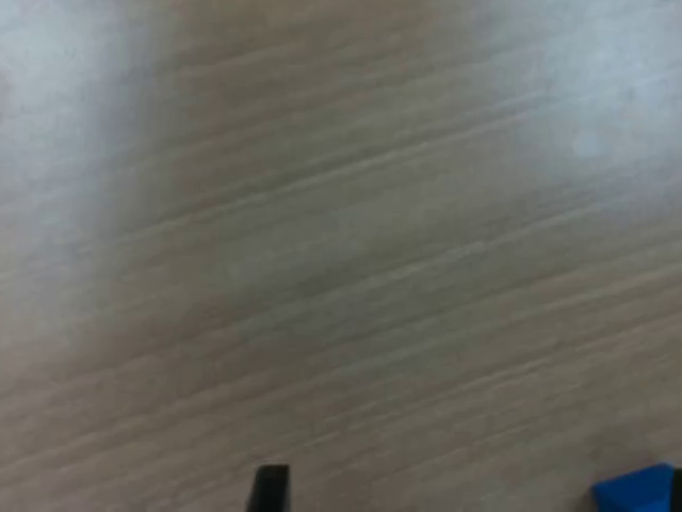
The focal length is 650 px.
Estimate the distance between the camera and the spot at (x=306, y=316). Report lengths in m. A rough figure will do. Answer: 0.20
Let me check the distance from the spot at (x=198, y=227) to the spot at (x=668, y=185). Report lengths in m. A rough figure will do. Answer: 0.15
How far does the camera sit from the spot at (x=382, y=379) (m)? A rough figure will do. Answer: 0.21
